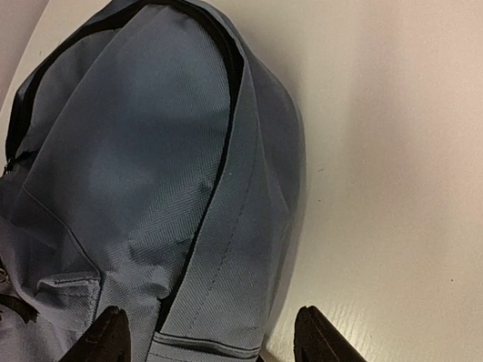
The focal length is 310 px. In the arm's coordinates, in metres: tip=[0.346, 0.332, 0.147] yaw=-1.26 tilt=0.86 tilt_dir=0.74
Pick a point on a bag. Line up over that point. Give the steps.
Bag: pixel (145, 195)
Going straight down, the gripper lands at: (306, 282)
Offset right in the image ≈ -0.058 m
Offset up in the image ≈ 0.052 m
Image right, in the arm's axes = (cos(yaw), sin(yaw)) = (cos(-1.26), sin(-1.26)) = (0.306, -0.952)
Image up, in the arm's axes = (-sin(yaw), cos(yaw)) = (0.952, 0.306)
Move = offset right · image right + offset up · image up = -0.058 · (0.306, -0.952) + 0.052 · (0.952, 0.306) = (0.032, 0.071) m
Target = tip + move = (0.346, 0.332) + (0.032, 0.071) = (0.378, 0.403) m
Distance to move = √(0.032² + 0.071²) = 0.078 m
Lined up to begin with (within 0.02 m)? 0.078 ≥ 0.02, so no
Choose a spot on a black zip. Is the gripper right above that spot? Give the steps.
Black zip: pixel (20, 120)
Going straight down, the gripper lands at: (306, 282)
Offset right in the image ≈ -0.268 m
Offset up in the image ≈ 0.156 m
Image right, in the arm's axes = (cos(yaw), sin(yaw)) = (cos(-1.26), sin(-1.26)) = (0.306, -0.952)
Image up, in the arm's axes = (-sin(yaw), cos(yaw)) = (0.952, 0.306)
Move = offset right · image right + offset up · image up = -0.268 · (0.306, -0.952) + 0.156 · (0.952, 0.306) = (0.067, 0.303) m
Target = tip + move = (0.346, 0.332) + (0.067, 0.303) = (0.413, 0.635) m
Distance to move = √(0.067² + 0.303²) = 0.310 m
Lined up (within 0.02 m)? 0.310 ≥ 0.02, so no
